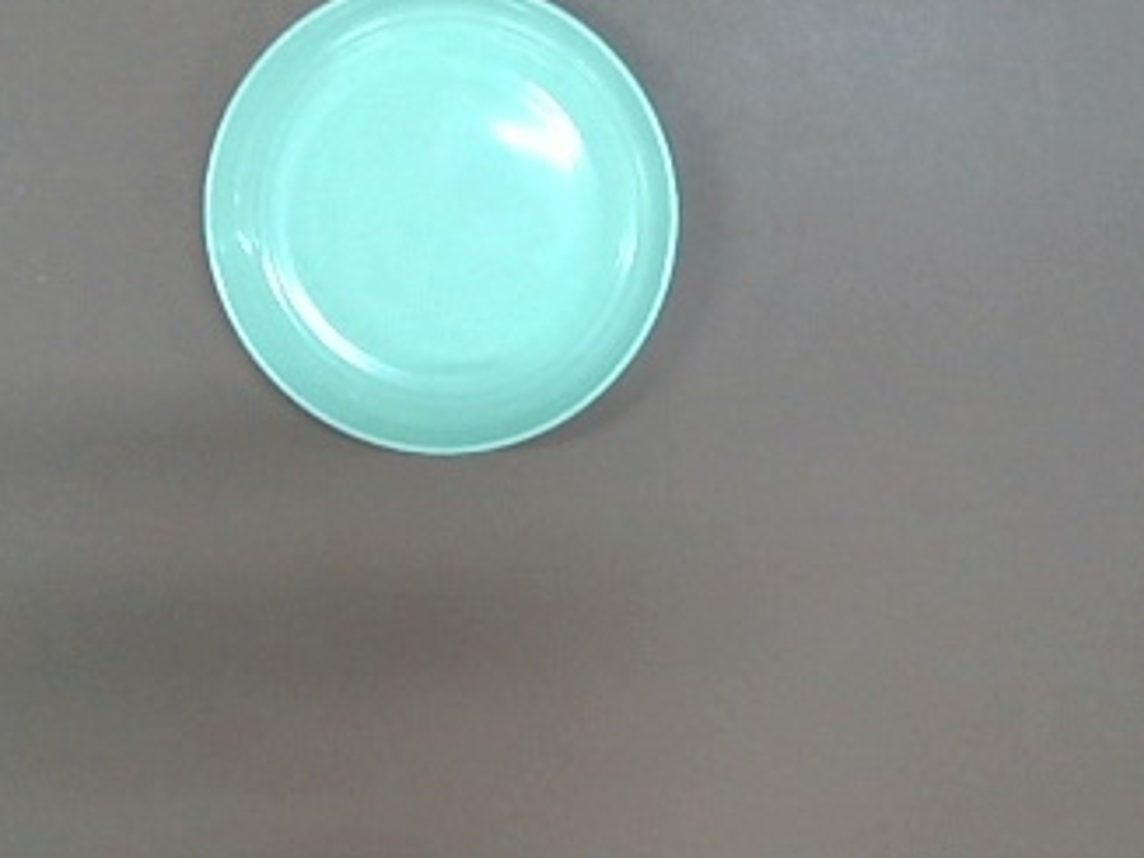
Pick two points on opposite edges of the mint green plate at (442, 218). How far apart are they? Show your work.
True span: about 19.9 cm
Edge pixels: (204, 215), (676, 215)
Span in the image = 676 - 204 = 472 px
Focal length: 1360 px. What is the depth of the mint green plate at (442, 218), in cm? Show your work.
Depth = focal length * true span / span in the image = 1360 * 19.9 / 472 = 57.3 cm
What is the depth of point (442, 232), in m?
0.590
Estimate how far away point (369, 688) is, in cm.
62.4
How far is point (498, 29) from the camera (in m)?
0.572
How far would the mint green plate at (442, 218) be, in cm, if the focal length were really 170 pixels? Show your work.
Depth = focal length * true span / span in the image = 170 * 19.9 / 472 = 7.2 cm
